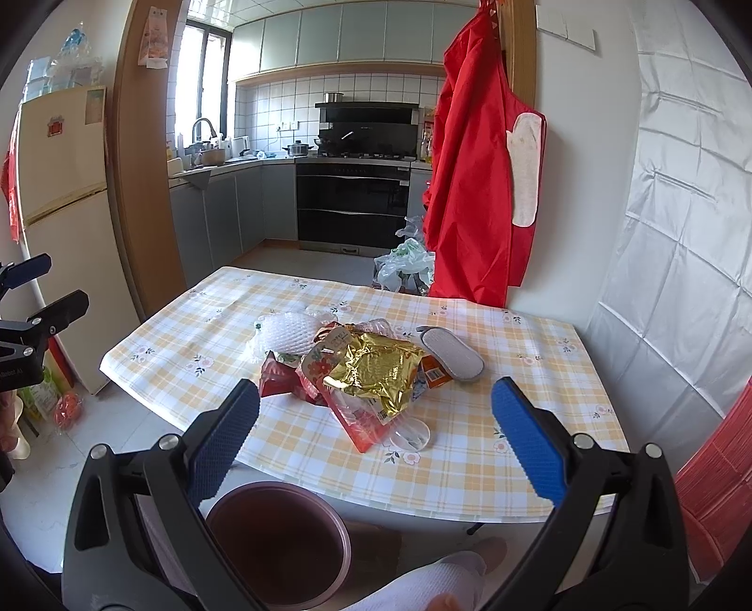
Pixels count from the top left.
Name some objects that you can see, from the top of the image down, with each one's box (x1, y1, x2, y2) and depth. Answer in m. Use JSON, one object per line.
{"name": "red apron", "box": [423, 1, 545, 307], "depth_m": 0.714}
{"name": "white oven mitt", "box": [507, 113, 542, 227], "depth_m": 0.538}
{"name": "silver cooking pot", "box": [282, 141, 312, 157], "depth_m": 2.319}
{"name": "black oven", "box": [296, 158, 410, 256], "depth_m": 2.170}
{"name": "white plastic bag", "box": [395, 216, 424, 244], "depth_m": 1.702}
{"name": "white plastic bag", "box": [375, 237, 435, 292], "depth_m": 1.465}
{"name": "white oven mitt", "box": [247, 312, 337, 360], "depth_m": 0.497}
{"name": "white oven mitt", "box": [416, 326, 485, 381], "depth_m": 0.569}
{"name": "red plastic packaging bag", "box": [300, 326, 392, 453], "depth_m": 0.389}
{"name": "gold foil wrapper", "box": [323, 333, 426, 415], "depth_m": 0.398}
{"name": "red plastic packaging bag", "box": [259, 351, 326, 406], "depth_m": 0.465}

